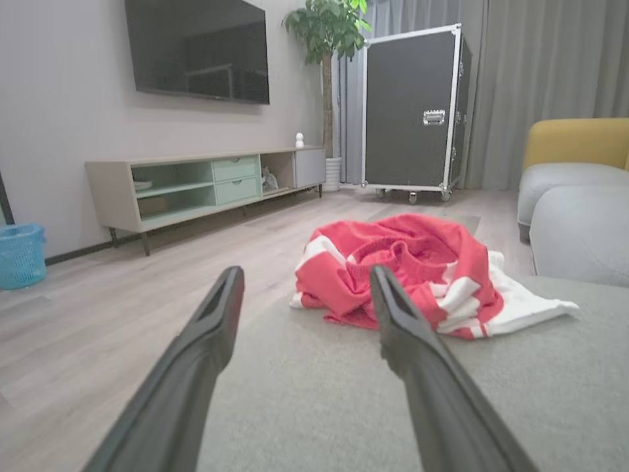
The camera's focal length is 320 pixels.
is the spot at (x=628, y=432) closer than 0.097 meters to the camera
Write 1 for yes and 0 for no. 0
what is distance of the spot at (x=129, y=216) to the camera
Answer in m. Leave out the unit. 1.64
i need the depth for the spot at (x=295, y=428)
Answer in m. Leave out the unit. 0.24
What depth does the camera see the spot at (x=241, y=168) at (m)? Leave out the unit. 2.24
